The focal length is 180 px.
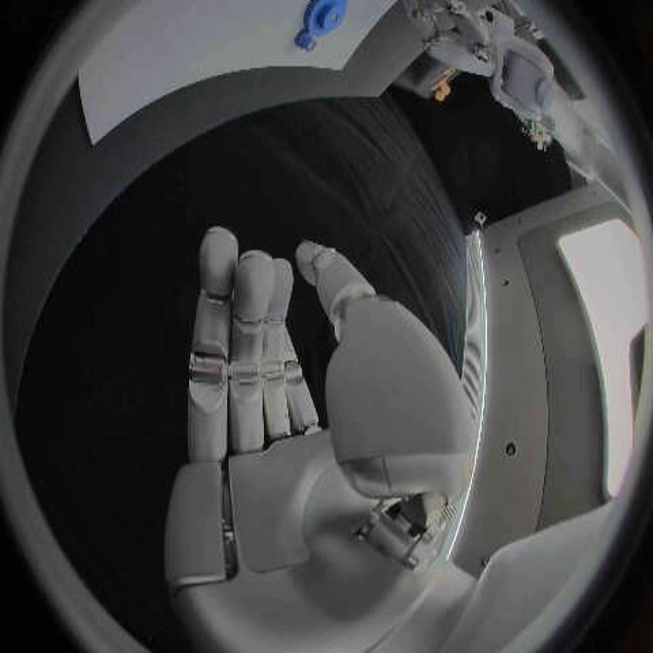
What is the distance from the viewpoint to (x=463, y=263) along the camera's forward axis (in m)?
2.135

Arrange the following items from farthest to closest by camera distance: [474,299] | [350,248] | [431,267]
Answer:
[474,299], [431,267], [350,248]

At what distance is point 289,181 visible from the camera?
711 millimetres

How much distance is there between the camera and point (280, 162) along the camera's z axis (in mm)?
689

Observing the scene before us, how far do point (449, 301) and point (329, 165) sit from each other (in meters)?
1.627

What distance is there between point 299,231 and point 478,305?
2468 millimetres

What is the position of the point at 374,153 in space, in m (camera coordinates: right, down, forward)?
(0.401, -1.035, 1.108)

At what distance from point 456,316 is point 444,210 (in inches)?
42.68

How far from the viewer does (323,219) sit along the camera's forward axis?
2.670 ft

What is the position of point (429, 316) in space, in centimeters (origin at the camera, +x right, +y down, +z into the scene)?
(88.9, -6.7, 136.0)

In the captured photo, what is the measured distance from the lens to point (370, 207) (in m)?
1.019

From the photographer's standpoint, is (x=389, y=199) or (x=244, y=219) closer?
(x=244, y=219)

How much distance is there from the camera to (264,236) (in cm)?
64.3

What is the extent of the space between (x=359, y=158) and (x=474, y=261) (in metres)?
2.276

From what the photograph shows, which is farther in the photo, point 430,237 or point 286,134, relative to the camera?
point 430,237

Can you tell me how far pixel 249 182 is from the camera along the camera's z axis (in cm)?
60.7

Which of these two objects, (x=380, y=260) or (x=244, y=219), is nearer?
(x=244, y=219)

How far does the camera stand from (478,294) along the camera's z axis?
6.366 ft

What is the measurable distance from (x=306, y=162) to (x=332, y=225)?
0.952 ft

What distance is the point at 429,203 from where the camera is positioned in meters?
1.570

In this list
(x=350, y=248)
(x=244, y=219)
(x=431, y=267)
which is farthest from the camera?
(x=431, y=267)

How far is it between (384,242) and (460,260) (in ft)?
6.049

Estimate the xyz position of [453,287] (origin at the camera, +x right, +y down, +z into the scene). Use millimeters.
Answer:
(1526, -357, 1780)
